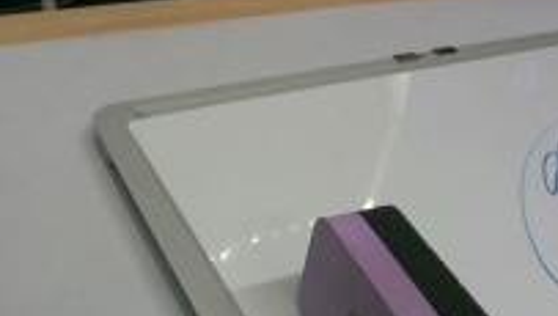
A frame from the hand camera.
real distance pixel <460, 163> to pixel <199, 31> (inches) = 8.4
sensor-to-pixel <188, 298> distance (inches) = 8.9
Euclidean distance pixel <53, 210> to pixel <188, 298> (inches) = 3.3
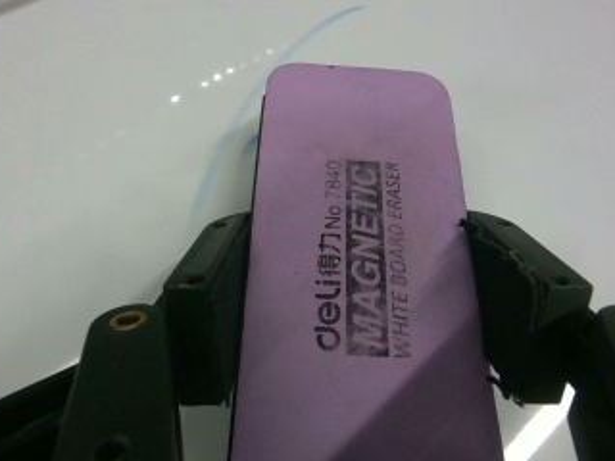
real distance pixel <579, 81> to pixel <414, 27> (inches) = 2.6
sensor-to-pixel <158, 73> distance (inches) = 5.9
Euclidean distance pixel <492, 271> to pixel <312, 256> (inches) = 1.4
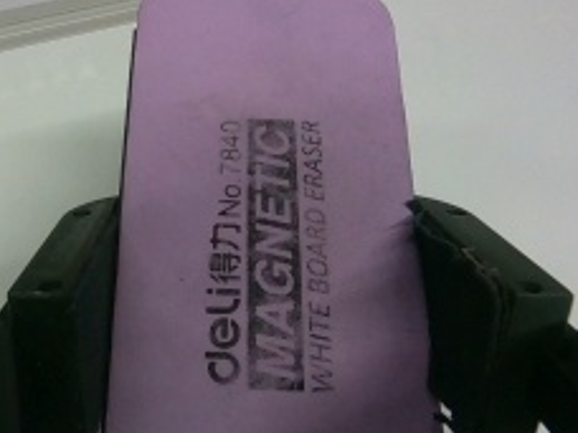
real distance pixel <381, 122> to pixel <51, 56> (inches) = 5.3
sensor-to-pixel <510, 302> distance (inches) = 2.7
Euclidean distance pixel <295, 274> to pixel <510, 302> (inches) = 1.1
